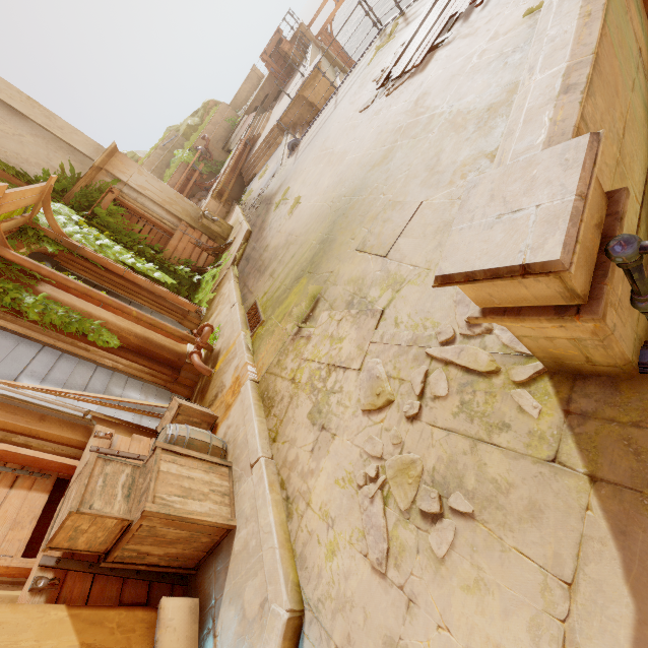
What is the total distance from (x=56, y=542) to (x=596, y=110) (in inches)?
203

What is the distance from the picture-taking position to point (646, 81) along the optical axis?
2174mm

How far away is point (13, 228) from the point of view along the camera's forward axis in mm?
6879

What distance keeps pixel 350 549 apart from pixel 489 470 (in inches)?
49.8

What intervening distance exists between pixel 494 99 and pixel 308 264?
345 cm

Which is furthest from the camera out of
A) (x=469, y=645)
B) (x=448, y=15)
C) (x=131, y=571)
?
(x=448, y=15)

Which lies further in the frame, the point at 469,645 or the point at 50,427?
the point at 50,427

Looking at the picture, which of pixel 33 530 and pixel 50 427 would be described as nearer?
pixel 33 530

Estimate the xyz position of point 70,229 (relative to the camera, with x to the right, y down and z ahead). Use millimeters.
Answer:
(-6329, -2372, 8117)

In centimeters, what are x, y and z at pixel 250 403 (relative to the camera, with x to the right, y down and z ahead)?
(-103, 111, 454)

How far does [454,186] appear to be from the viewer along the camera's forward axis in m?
3.72

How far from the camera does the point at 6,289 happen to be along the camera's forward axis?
5281mm

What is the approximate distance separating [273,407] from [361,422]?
169 cm

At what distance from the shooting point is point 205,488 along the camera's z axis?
366 centimetres

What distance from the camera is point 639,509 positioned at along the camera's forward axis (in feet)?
4.95

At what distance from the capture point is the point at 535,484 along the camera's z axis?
6.05 feet

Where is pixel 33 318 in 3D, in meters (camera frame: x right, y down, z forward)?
(-4.76, -0.09, 5.32)

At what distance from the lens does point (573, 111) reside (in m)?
1.43

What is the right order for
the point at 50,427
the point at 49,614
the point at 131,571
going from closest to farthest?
the point at 49,614 → the point at 131,571 → the point at 50,427

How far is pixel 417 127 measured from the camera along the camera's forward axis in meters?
5.13

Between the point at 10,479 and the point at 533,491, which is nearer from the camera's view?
the point at 533,491

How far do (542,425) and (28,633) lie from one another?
405cm

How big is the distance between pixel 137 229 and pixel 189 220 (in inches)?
70.0
